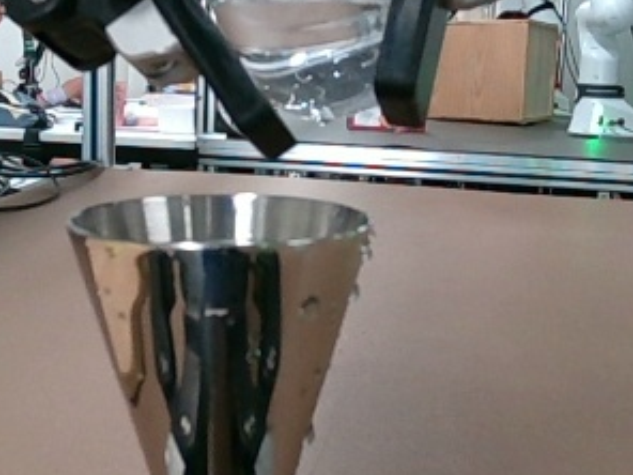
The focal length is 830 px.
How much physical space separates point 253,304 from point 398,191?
1095 mm

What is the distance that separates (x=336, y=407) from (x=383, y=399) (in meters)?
0.028

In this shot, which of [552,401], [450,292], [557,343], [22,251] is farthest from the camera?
[22,251]

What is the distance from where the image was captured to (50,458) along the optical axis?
35.7cm

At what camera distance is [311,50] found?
205 mm

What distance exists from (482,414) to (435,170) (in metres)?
1.406

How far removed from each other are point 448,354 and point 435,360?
0.059 ft

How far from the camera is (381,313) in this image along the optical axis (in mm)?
596

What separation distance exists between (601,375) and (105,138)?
0.932 meters

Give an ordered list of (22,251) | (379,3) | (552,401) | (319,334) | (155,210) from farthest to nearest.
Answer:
(22,251) → (552,401) → (379,3) → (155,210) → (319,334)

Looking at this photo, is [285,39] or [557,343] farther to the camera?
[557,343]

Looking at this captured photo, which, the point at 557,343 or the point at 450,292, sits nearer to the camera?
the point at 557,343

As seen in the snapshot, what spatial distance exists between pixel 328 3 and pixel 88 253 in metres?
0.110

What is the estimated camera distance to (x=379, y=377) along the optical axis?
47.5 centimetres

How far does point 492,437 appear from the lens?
1.321 feet

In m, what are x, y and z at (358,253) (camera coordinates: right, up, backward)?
(0.006, -0.002, -0.116)

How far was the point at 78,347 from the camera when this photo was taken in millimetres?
496

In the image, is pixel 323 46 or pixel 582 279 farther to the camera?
pixel 582 279

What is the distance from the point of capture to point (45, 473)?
342 millimetres

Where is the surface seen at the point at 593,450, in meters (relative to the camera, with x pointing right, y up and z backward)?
(0.130, -0.100, -0.396)

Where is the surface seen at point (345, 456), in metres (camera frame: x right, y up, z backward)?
(0.013, -0.099, -0.376)

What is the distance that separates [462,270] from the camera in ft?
2.441

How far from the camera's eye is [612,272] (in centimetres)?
76.5
